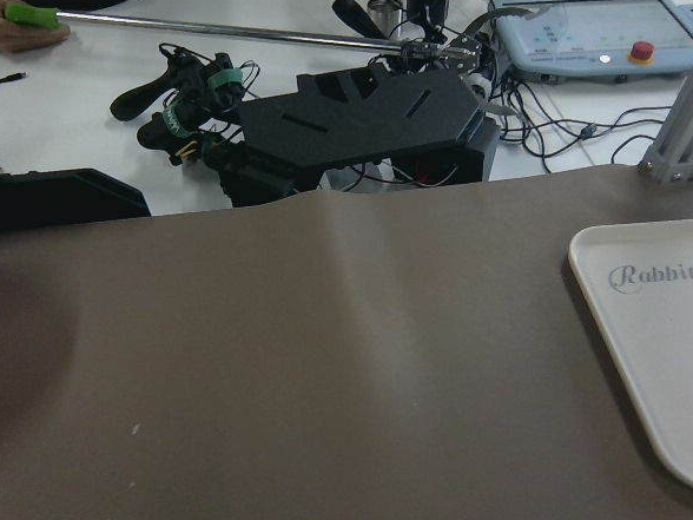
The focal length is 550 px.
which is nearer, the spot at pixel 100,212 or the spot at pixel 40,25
the spot at pixel 100,212
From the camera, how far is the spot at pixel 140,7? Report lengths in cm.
about 96 cm
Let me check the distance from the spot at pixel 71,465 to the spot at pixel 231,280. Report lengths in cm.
about 17 cm
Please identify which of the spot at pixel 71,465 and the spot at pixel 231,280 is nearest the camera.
the spot at pixel 71,465
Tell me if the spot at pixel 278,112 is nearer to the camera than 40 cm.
no
